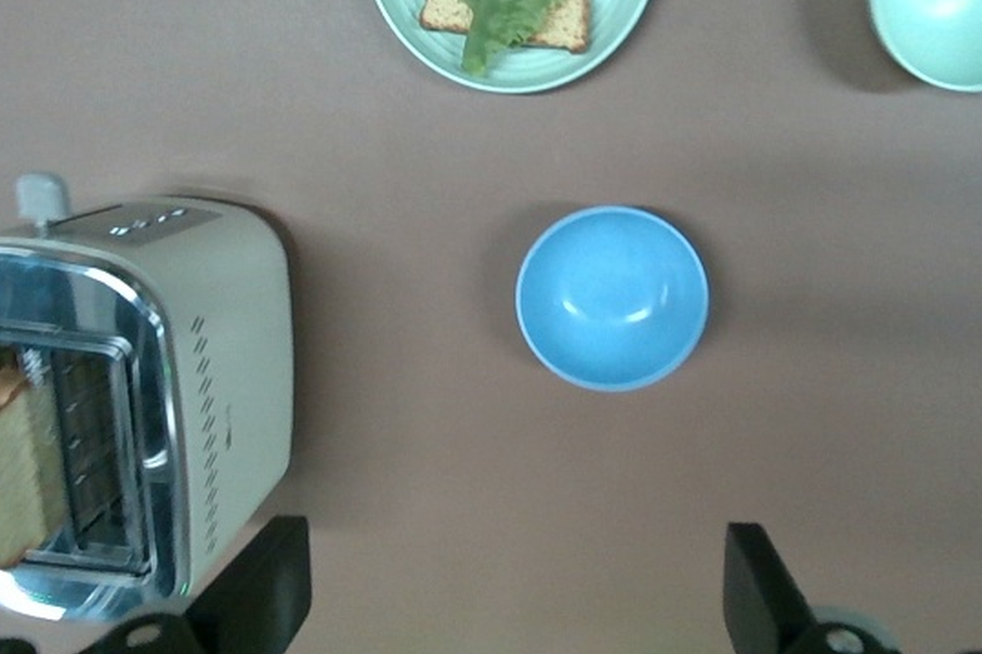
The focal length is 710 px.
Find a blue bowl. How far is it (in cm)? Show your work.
Position in the image: (613, 285)
Edge pixels: (516, 298), (707, 298)
Size in the image = 707 - 516 = 191 px
Physical size ≈ 13.9 cm
Distance = focal length × physical size / size in the image = 710 × 13.9 / 191 = 51.7 cm
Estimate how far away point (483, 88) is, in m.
0.487
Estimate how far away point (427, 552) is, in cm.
63.2
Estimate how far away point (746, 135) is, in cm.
51.4
